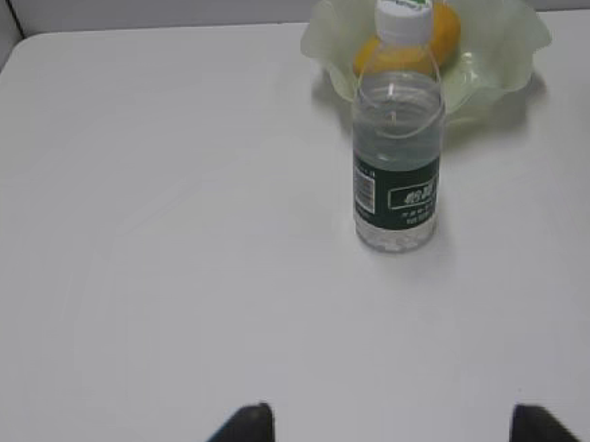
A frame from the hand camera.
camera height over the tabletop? It's 13.7 inches up.
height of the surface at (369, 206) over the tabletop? It's 1.6 inches up.
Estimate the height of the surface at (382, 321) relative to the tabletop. Its height is 0.0 inches.
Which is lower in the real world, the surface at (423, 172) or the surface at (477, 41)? It's the surface at (477, 41).
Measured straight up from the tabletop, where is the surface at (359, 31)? Its height is 1.2 inches.
